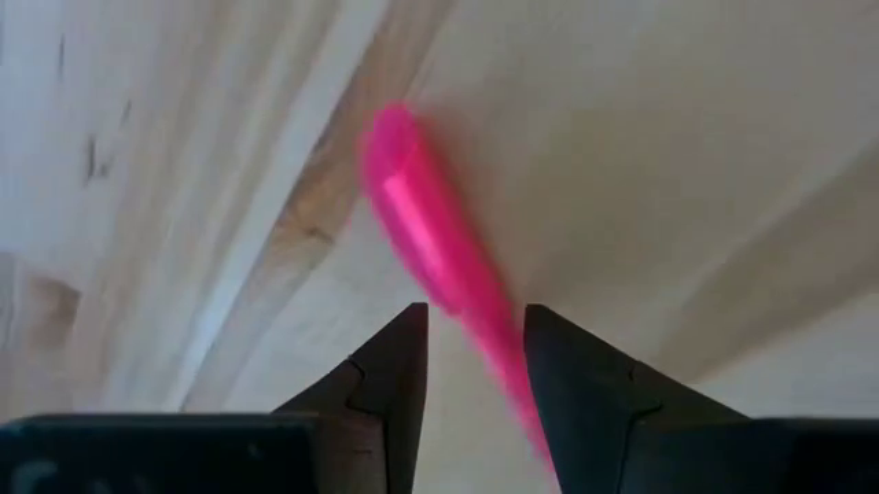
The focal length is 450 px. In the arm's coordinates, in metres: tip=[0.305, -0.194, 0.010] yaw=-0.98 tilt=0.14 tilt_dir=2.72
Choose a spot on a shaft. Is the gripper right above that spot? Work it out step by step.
Shaft: at (496, 342)
Where the gripper would land: (485, 315)
Offset right in the picture: about 0.002 m
Offset up in the picture: about -0.009 m
Picture right, in the arm's axes = (cos(yaw), sin(yaw)) = (cos(-0.98), sin(-0.98)) = (0.557, -0.830)
Picture up, in the arm's axes = (-sin(yaw), cos(yaw)) = (0.830, 0.557)
Move = offset right * picture right + offset up * picture up = 0.002 * (0.557, -0.830) + (-0.009) * (0.830, 0.557) = (-0.006, -0.007) m
Goal = tip + move = (0.305, -0.194) + (-0.006, -0.007) = (0.299, -0.201) m
Distance to move = sqrt((-0.006)^2 + (-0.007)^2) = 0.009 m
Lined up (within 0.02 m)? 0.009 < 0.02, so yes
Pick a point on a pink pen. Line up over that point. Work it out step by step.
Pink pen: at (418, 235)
Where the gripper would land: (485, 315)
Offset right in the picture: about -0.017 m
Offset up in the picture: about 0.023 m
Picture right, in the arm's axes = (cos(yaw), sin(yaw)) = (cos(-0.98), sin(-0.98)) = (0.557, -0.830)
Picture up, in the arm's axes = (-sin(yaw), cos(yaw)) = (0.830, 0.557)
Move = offset right * picture right + offset up * picture up = -0.017 * (0.557, -0.830) + 0.023 * (0.830, 0.557) = (0.010, 0.027) m
Goal = tip + move = (0.305, -0.194) + (0.010, 0.027) = (0.315, -0.167) m
Distance to move = sqrt(0.010^2 + 0.027^2) = 0.029 m
Lined up already (within 0.02 m)? 0.029 >= 0.02, so no
